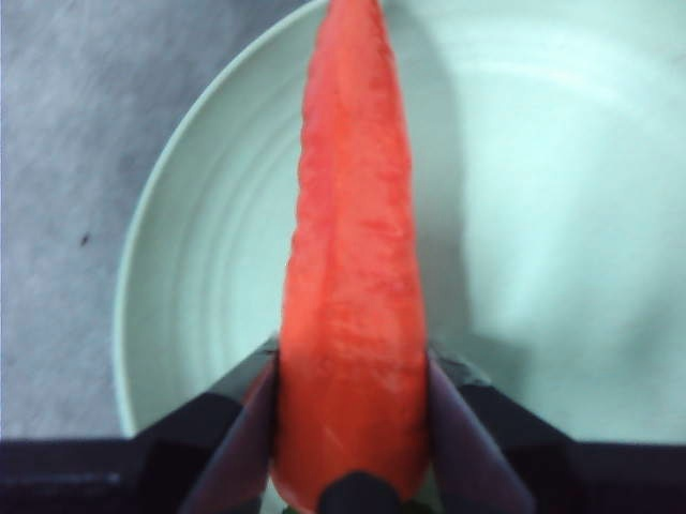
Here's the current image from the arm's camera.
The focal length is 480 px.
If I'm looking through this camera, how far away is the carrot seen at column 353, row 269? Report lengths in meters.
The distance between the lens and the carrot seen at column 353, row 269 is 0.112 m.
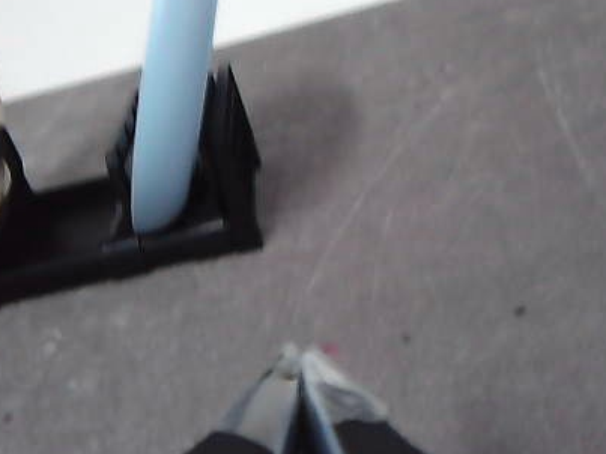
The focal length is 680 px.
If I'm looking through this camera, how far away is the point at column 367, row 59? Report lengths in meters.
The distance between the lens and the point at column 367, row 59 is 0.612 m.
